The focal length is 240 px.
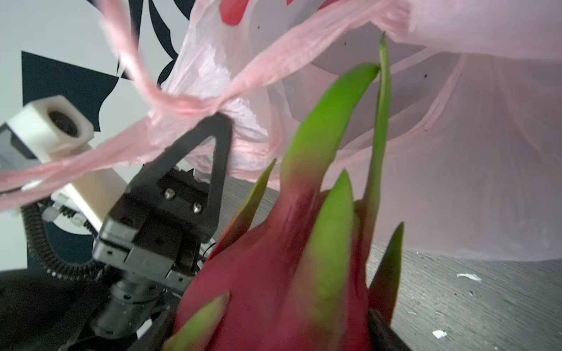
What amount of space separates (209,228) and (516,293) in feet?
0.811

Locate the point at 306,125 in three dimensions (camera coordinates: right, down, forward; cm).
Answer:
(0.9, -1.8, 9.3)

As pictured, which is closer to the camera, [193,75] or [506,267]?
[193,75]

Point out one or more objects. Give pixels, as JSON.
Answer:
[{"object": "fruit", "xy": [275, 301]}]

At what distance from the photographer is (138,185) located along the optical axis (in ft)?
0.509

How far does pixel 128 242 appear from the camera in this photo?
0.462ft

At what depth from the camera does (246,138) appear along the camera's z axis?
6.72 inches

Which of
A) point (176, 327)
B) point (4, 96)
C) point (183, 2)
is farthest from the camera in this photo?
point (183, 2)

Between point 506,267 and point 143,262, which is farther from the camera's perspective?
point 506,267

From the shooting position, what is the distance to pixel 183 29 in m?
0.523

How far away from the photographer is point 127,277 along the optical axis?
0.574ft

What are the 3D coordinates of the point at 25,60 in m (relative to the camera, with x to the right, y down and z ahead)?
(-0.422, -0.178, 0.373)

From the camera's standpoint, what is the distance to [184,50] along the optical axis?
14.5cm

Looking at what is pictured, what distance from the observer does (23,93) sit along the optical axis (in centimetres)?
38.1

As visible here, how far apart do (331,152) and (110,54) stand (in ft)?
1.774

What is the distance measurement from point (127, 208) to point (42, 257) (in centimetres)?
7.4

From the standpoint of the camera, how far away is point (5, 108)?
372 millimetres

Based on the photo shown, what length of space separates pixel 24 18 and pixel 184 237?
0.472 meters
